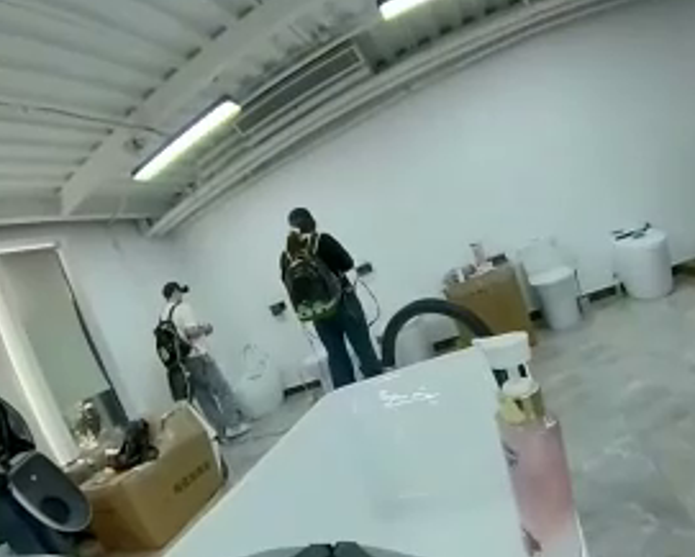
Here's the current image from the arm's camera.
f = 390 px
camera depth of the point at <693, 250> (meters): 2.84
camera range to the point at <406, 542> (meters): 0.98
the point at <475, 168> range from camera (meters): 3.45
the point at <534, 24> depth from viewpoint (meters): 3.00
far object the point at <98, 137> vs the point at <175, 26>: point at <98, 137>
